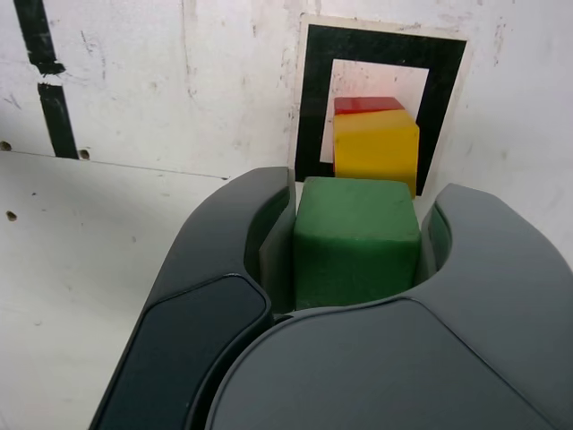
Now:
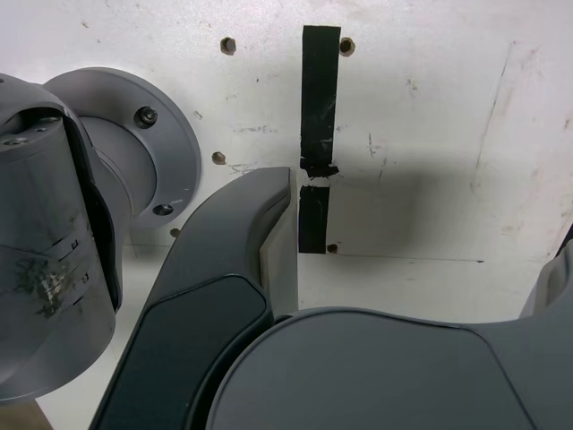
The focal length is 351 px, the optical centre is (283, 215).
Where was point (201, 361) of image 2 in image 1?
on the gripper
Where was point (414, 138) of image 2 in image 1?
[122, 37]
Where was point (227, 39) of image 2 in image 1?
out of view
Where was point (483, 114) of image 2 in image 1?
[176, 15]
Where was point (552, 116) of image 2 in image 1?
[240, 20]
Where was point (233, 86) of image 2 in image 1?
out of view
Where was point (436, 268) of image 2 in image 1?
[184, 182]
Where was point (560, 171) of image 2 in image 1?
[267, 81]
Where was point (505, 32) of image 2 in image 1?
out of view
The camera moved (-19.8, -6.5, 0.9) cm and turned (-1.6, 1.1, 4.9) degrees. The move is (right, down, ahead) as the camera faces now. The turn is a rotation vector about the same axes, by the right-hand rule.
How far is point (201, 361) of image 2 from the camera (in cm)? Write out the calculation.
Same point in image 1: it moves with the camera, so can't triangulate
Estimated depth ≈ 6.2 cm
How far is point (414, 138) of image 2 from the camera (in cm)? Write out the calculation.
Same point in image 1: (122, 37)
Lens distortion: small
With the camera's turn undone = (122, 37) rotated by (1.6, -1.1, -4.9) degrees = (96, 38)
Parallax in x = 96 − 414 = -318 px
Pixels from centre = 96 − 283 = -187 px
Depth = (focal length × move right − pixels from centre × move ahead) ÷ parallax = (351 × (-19.8) − (-187) × 0.9) ÷ (-318) = (-6949.8 − (-168.3)) ÷ (-318) = -6781.5 ÷ (-318) = 21.3 cm
